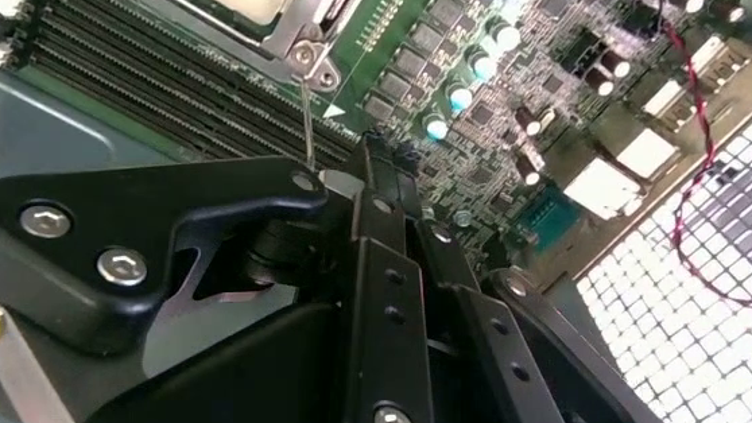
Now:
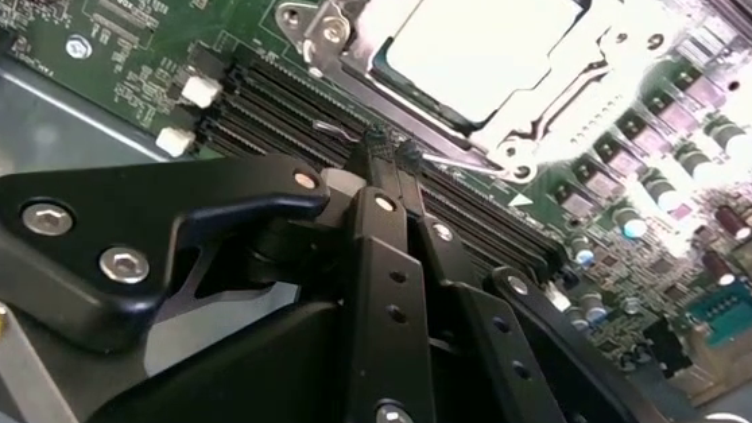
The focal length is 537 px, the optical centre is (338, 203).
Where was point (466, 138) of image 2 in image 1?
[260, 44]
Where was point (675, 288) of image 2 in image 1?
[500, 199]
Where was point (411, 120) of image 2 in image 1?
[212, 31]
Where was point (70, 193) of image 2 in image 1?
on the gripper
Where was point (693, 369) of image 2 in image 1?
[513, 270]
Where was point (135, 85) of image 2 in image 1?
out of view
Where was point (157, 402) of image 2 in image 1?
on the gripper
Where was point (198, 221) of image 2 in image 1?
on the gripper
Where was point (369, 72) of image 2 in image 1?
out of view
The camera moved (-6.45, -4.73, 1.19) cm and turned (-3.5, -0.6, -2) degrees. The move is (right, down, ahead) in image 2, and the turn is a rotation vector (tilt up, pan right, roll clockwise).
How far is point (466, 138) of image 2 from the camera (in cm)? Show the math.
Match in image 1: (260, 44)
Lens distortion: small
Corrected for the turn = (260, 44) rotated by (3.5, 0.6, 2) degrees = (270, 5)
Disparity in x = 270 - 466 = -196 px
Pixels from centre = 270 - 338 = -68 px
Depth = (focal length * move right - pixels from centre * move ahead) / disparity = (537 * (-6.45) - (-68) * 1.19) / (-196) = (-3463.65 - (-80.92)) / (-196) = -3382.73 / (-196) = 17.3 cm
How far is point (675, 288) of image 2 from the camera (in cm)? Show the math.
Match in image 1: (500, 199)
Lens distortion: small
Corrected for the turn = (500, 199) rotated by (3.5, 0.6, 2) degrees = (507, 172)
Disparity in x = 507 - 675 = -168 px
Pixels from centre = 507 - 338 = 169 px
Depth = (focal length * move right - pixels from centre * move ahead) / disparity = (537 * (-6.45) - 169 * 1.19) / (-168) = (-3463.65 - 201.11) / (-168) = -3664.76 / (-168) = 21.8 cm
